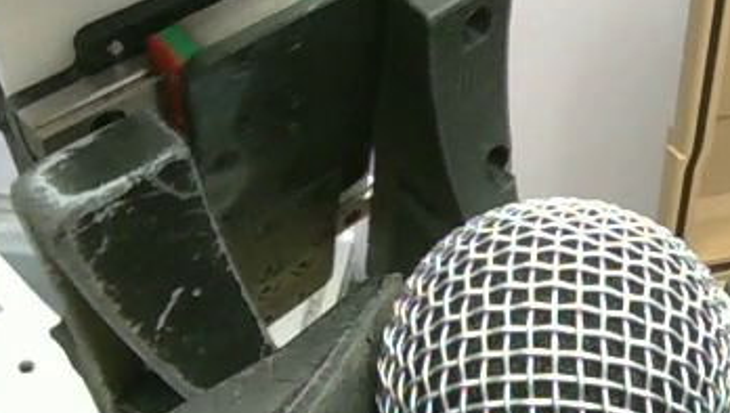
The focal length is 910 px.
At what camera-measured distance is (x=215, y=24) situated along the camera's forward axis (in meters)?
0.152

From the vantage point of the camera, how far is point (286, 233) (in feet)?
0.644

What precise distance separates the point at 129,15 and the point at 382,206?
0.075 m

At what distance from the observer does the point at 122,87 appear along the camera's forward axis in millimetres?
151

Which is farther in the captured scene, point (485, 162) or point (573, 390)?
point (485, 162)

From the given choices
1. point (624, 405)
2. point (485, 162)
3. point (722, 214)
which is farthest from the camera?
point (722, 214)

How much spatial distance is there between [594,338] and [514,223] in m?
0.021

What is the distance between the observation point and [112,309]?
142mm

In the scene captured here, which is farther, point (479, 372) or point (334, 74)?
point (334, 74)

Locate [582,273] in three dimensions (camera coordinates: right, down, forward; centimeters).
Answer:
(2.6, 0.8, 10.7)

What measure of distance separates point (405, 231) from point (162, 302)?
6.9 centimetres

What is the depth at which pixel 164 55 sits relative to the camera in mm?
149

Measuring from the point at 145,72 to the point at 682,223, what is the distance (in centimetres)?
29.0

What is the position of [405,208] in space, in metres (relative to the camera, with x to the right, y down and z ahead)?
(0.009, 0.000, 0.198)

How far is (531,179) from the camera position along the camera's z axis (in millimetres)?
642

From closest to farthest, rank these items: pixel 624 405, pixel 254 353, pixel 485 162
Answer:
pixel 624 405
pixel 254 353
pixel 485 162

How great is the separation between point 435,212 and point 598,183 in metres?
0.470

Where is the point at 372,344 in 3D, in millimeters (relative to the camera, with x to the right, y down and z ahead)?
(1, 17, 118)

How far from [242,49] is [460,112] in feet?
0.142

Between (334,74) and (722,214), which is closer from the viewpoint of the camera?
(334,74)

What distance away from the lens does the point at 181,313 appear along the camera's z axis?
150 mm

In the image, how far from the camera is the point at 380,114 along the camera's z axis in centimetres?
18.6

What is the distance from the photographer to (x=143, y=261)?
0.464 feet
